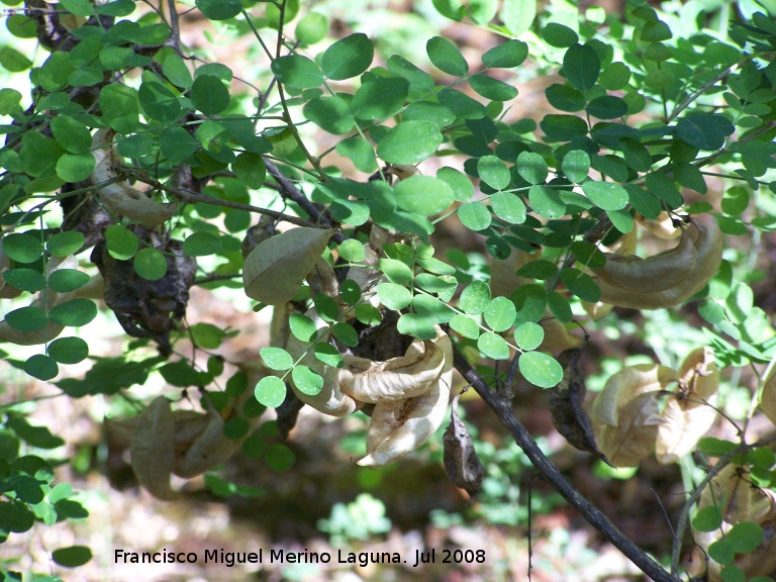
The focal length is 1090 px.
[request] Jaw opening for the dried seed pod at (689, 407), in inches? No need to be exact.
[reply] 1 inch
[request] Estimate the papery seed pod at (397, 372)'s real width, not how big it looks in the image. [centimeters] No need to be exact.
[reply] 2 centimeters
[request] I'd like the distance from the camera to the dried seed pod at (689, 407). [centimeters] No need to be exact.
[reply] 58 centimeters
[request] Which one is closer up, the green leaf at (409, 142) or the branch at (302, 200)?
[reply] The green leaf
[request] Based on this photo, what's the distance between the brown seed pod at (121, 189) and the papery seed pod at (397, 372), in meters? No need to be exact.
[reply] 0.14 meters
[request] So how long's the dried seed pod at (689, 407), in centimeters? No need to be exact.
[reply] 7 centimeters
